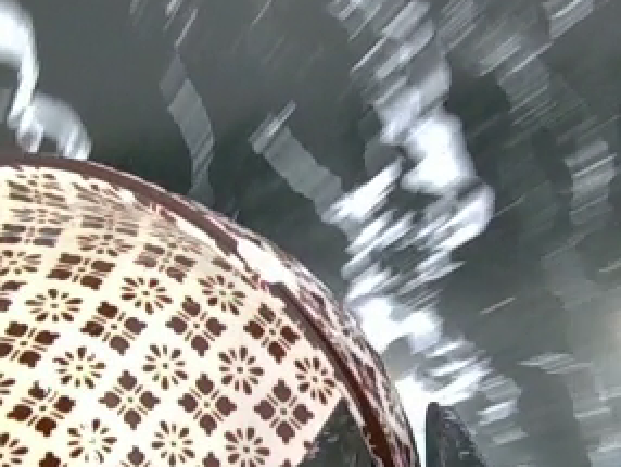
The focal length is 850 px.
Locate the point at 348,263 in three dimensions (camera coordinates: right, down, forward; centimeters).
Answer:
(1.5, 1.2, 32.2)

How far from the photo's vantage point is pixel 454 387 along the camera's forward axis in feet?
1.059

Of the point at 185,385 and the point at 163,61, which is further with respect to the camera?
the point at 163,61

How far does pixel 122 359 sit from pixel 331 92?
0.170m

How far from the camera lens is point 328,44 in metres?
0.325

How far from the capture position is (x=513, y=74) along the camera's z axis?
0.332 m

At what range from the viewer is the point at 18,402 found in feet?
0.599

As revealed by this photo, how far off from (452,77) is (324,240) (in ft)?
0.264

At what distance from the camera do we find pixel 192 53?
1.051ft

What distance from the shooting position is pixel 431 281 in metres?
0.324

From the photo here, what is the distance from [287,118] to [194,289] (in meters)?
0.163

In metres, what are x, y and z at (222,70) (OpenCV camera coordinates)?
(-0.031, -0.059, 0.321)

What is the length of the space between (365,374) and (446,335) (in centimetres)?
20.5

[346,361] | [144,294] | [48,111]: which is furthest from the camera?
[48,111]

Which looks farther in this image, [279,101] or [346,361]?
[279,101]

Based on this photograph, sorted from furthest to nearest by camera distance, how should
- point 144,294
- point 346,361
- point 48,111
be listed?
1. point 48,111
2. point 144,294
3. point 346,361

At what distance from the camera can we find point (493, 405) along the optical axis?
32.4cm

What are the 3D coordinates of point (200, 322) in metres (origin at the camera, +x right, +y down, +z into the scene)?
(-0.022, 0.018, 0.173)

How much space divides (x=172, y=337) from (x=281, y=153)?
0.154m

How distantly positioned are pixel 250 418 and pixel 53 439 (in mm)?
45

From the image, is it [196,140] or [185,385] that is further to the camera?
[196,140]

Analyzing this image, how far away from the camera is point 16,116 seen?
313 millimetres

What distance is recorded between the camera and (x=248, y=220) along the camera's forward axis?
1.047ft
